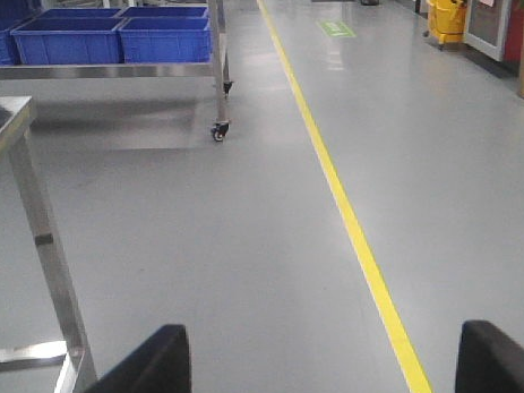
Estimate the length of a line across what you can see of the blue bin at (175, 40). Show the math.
True span ≈ 41.2 cm
Endpoints: (121, 40), (211, 40)
Span in pixels = 211 − 121 = 90 px
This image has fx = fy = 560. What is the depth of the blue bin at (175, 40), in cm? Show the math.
Distance = focal length × true span / span in pixels = 560 × 41.2 / 90 = 256.4 cm
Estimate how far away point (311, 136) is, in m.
2.949
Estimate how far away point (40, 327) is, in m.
1.610
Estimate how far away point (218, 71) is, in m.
2.715
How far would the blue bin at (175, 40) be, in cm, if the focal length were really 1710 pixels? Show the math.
Distance = focal length × true span / span in pixels = 1710 × 41.2 / 90 = 782.8 cm
